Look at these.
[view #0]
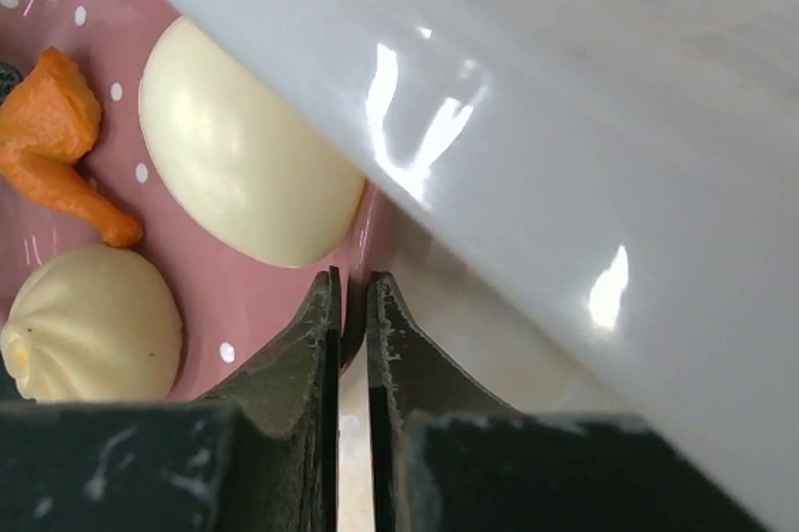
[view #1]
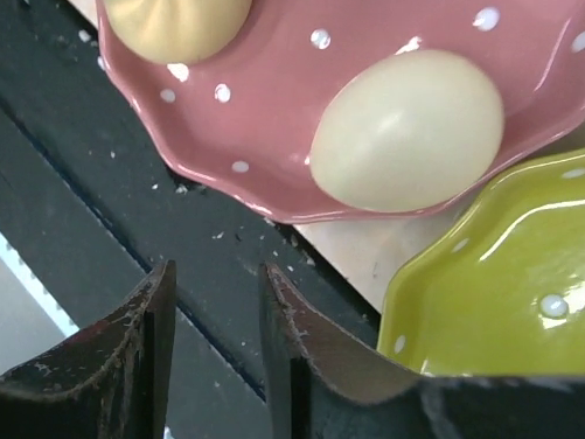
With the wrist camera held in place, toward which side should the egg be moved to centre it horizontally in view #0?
Right.
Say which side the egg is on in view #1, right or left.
Right.
